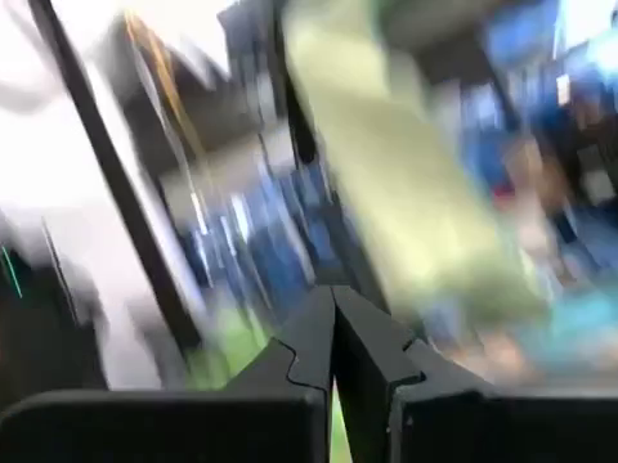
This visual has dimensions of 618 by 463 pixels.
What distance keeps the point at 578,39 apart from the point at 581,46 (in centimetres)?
4.5

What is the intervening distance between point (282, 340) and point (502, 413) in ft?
0.14

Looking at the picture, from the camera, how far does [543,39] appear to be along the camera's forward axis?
242.7cm

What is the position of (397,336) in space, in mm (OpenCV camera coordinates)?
(16, 19, 75)

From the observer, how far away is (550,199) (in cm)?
249.0

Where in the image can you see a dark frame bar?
[107,167]

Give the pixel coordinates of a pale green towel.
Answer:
[392,180]

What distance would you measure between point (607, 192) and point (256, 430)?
294.6cm

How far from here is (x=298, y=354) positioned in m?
0.07

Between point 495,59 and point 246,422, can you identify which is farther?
point 495,59

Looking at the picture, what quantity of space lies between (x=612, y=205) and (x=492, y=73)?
1021 mm

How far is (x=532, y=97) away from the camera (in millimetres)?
2468

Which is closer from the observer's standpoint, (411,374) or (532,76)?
(411,374)

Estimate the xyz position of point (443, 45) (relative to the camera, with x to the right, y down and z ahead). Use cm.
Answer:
(81.8, -113.4, 255.9)

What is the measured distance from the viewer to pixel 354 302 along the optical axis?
0.09 meters

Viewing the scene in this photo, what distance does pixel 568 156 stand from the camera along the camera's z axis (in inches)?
96.33

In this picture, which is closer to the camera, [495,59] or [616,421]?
[616,421]

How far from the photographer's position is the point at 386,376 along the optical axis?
0.06m

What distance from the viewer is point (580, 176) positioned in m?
2.44
